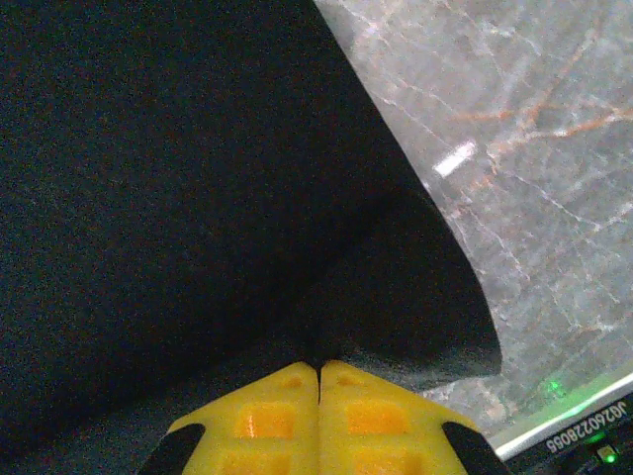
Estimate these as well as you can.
What is the distance between the camera and the surface at column 512, row 149?
=> About 13.7 cm
From the camera's point of view, which is nearer: the surface at column 473, row 133 or the surface at column 485, row 256?
=> The surface at column 473, row 133
For this photo, is the surface at column 203, row 16 or the surface at column 572, row 144 closer to the camera?
=> The surface at column 203, row 16
